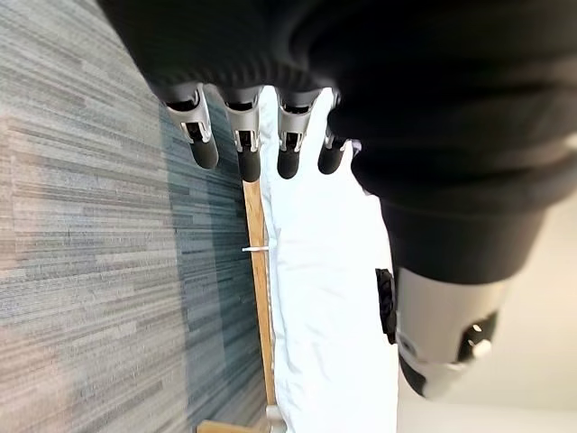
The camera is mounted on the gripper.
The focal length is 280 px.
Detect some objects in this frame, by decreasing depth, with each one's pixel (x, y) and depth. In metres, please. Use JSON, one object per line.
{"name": "wooden bed frame", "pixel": [254, 211], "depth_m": 0.877}
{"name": "white bed sheet", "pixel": [335, 369], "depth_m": 0.769}

